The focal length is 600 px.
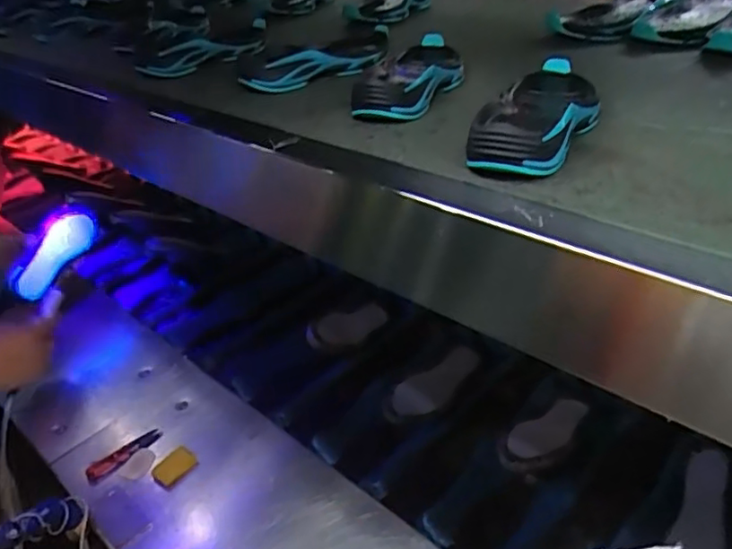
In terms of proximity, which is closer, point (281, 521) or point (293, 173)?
point (293, 173)

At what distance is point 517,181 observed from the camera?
446 millimetres

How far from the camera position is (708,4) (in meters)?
0.78

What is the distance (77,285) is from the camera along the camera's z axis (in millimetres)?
1098

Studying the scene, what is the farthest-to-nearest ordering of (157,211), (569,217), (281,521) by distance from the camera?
(157,211), (281,521), (569,217)

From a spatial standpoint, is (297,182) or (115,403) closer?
(297,182)

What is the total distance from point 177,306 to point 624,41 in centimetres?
92.5

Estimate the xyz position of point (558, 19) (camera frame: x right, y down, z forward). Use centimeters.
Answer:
(25.3, -33.5, 78.7)

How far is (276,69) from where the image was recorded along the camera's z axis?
0.69 m

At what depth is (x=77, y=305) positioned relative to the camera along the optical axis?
1061 mm

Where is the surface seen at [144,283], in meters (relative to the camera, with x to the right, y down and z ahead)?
(-0.453, 0.019, 1.229)

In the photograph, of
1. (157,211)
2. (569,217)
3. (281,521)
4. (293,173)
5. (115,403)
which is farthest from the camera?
(157,211)

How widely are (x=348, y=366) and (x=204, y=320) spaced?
364mm

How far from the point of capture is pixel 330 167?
510 mm

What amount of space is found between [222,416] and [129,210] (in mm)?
705

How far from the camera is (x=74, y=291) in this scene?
1.08 meters

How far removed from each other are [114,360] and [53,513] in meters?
0.34

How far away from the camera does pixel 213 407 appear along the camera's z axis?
0.87m

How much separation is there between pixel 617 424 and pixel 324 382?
1.440ft

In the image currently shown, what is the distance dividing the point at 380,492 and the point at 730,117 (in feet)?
1.89

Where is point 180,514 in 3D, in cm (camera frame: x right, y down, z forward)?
(-22.9, 29.7, 74.0)

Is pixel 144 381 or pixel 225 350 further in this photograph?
pixel 225 350

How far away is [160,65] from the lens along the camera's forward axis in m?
0.79
